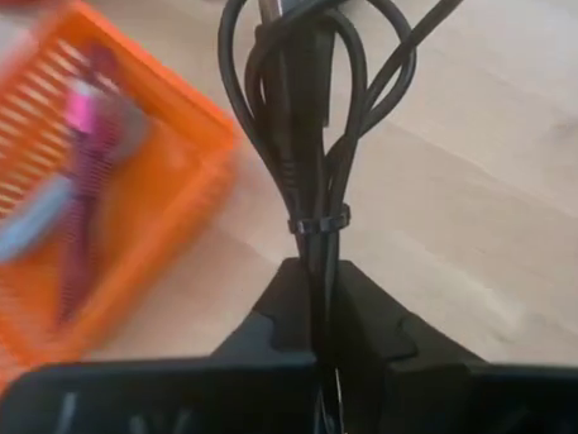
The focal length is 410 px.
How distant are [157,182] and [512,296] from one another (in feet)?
0.616

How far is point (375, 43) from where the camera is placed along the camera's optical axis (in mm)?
225

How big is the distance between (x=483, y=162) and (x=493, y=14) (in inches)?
3.27

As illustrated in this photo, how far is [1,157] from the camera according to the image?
20.4cm

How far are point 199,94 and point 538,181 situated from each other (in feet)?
0.541

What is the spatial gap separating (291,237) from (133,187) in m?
0.092

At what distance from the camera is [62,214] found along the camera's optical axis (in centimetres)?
21.9

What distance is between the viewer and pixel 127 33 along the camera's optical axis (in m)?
0.249

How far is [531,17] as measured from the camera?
0.216m

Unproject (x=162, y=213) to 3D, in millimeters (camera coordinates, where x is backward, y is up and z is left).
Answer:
(-220, 2, 68)

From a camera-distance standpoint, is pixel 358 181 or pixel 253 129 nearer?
pixel 253 129

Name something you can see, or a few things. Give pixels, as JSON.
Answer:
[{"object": "black coiled cable", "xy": [302, 63]}, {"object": "cable tie", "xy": [316, 224]}]

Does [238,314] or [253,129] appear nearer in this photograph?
[253,129]

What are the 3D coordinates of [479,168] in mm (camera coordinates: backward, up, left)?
(-206, 24, -95)

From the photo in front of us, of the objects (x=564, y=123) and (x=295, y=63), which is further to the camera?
(x=564, y=123)

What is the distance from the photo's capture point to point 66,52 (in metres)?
0.197

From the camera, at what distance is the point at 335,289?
0.288 ft

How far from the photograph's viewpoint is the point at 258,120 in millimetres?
94
